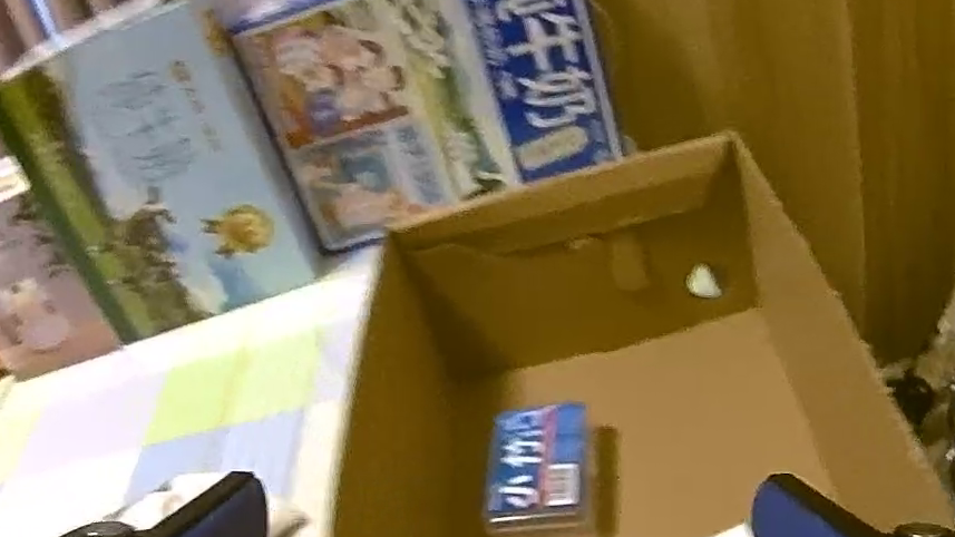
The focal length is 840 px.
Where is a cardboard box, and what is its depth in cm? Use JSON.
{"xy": [441, 78], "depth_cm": 66.0}
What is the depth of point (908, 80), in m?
0.823
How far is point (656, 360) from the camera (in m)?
0.521
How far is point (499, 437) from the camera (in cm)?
46.1
